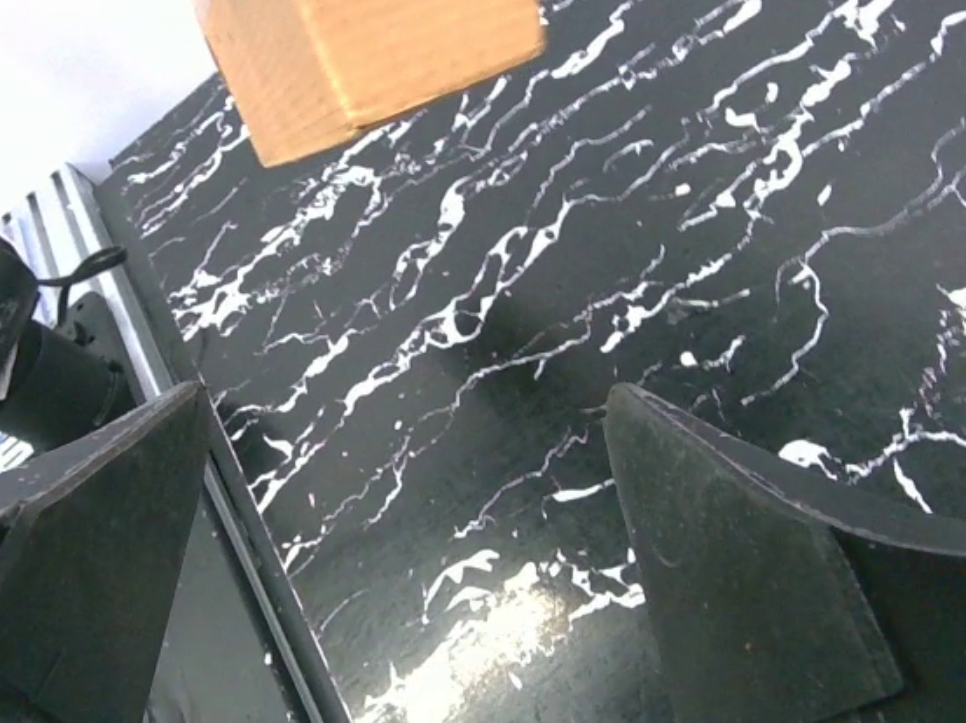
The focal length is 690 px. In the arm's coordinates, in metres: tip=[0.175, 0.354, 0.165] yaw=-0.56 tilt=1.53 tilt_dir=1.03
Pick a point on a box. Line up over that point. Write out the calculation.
Box: at (355, 2)
Spot straight below the gripper: (582, 581)
Offset right in the picture: about 0.016 m (measured parallel to the ground, though from here the point appears left of the landing spot)
Offset up in the picture: about 0.061 m
Picture right, in the arm's axes = (cos(yaw), sin(yaw)) = (cos(-0.56), sin(-0.56)) = (0.847, -0.531)
Picture up, in the arm's axes = (-sin(yaw), cos(yaw)) = (0.531, 0.847)
Move = offset right * picture right + offset up * picture up = 0.016 * (0.847, -0.531) + 0.061 * (0.531, 0.847) = (0.046, 0.043) m
Target = tip + move = (0.175, 0.354) + (0.046, 0.043) = (0.221, 0.397) m
Distance to move = sqrt(0.046^2 + 0.043^2) = 0.063 m
Lined up before moving (within 0.02 m)? 0.063 >= 0.02, so no
